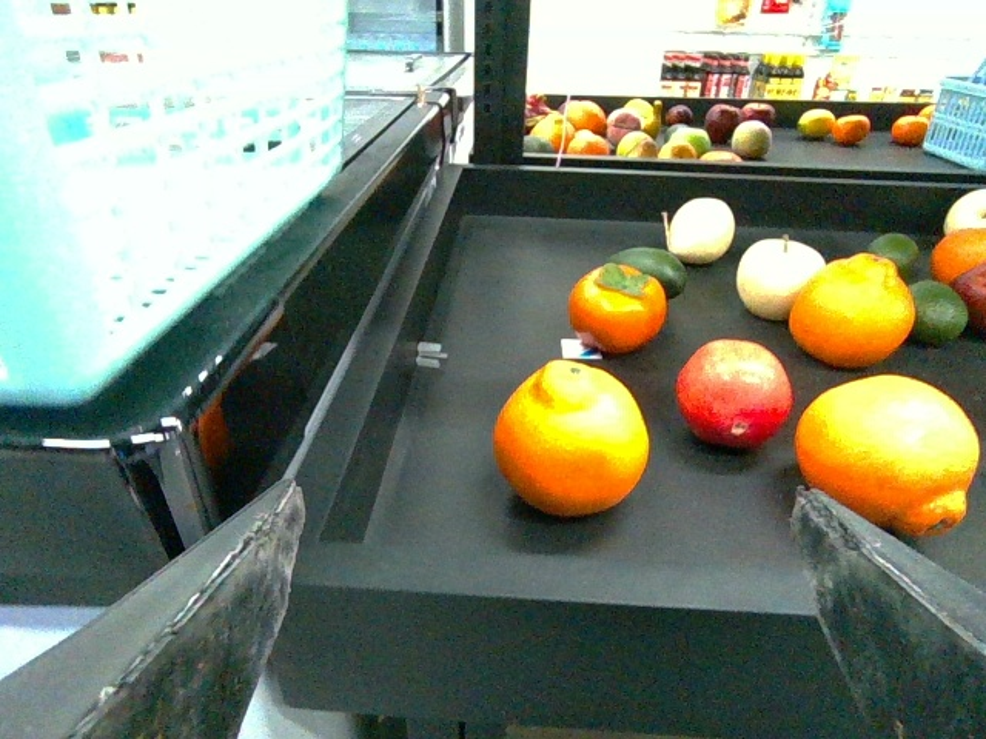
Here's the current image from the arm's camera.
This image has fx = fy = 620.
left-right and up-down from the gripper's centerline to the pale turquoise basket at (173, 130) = 12cm to the left, 4cm up.
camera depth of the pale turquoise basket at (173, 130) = 21cm.
